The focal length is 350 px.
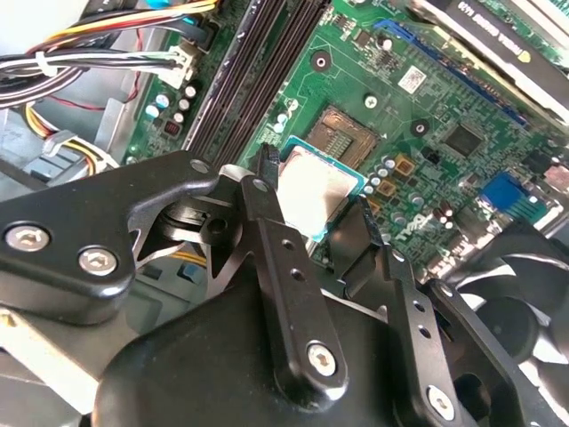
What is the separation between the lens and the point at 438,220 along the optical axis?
249 mm

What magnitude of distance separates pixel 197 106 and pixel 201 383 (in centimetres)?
18.3

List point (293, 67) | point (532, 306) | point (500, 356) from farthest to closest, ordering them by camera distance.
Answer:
1. point (293, 67)
2. point (532, 306)
3. point (500, 356)

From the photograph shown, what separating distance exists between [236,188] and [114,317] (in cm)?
5.8

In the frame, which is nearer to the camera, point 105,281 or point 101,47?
point 105,281

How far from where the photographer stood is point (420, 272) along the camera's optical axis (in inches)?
10.99

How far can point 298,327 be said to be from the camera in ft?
0.222

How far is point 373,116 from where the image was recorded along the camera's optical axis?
21.8 cm

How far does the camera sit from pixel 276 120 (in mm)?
220

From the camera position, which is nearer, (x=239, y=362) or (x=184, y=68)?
(x=239, y=362)

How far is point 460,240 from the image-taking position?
0.260 metres

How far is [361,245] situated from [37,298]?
10.2 cm

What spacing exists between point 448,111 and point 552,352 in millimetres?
139

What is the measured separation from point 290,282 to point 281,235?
1.7cm

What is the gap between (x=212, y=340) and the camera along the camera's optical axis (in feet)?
0.212

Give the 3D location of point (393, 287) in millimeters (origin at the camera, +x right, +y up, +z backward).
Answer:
(32, -23, -103)

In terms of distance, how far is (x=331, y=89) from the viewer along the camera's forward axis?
0.210 metres

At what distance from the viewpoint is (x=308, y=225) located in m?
0.158

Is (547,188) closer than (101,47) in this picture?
No

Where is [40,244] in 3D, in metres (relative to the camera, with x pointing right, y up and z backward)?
(-0.044, -0.006, -0.063)

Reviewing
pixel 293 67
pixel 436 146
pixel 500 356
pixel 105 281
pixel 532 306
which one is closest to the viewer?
pixel 105 281

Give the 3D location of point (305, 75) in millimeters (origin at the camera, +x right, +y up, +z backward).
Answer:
(13, 79, -206)
